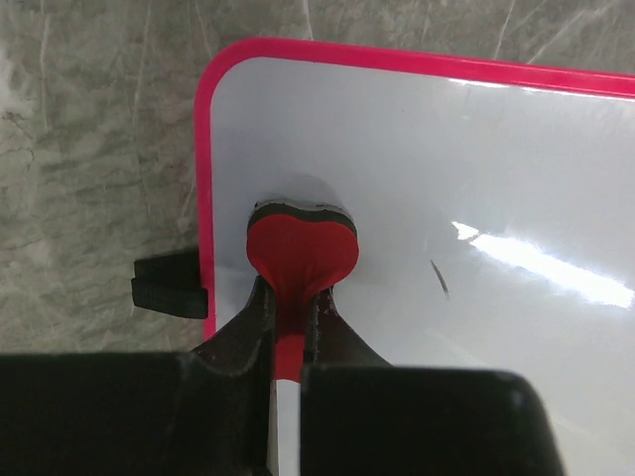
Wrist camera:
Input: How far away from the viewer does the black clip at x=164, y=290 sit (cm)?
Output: 15.4cm
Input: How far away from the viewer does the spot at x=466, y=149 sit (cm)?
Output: 13.3cm
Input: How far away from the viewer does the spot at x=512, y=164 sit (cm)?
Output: 13.3cm
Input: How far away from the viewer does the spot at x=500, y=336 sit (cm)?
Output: 16.1cm
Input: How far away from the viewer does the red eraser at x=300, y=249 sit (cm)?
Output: 12.5cm
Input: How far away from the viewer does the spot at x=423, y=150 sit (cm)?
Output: 13.4cm
